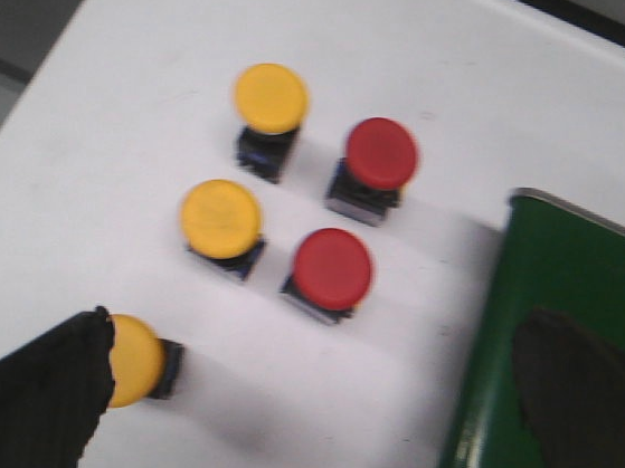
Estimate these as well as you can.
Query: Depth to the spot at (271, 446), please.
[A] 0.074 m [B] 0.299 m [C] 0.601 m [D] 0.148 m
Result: B
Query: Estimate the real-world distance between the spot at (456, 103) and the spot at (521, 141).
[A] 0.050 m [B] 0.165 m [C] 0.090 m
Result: A
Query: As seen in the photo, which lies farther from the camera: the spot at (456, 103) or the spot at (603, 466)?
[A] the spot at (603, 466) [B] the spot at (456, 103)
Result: B
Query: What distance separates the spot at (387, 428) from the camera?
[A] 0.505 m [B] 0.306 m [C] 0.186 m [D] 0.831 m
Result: B
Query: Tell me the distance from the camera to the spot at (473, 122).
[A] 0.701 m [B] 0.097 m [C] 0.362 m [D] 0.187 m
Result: C
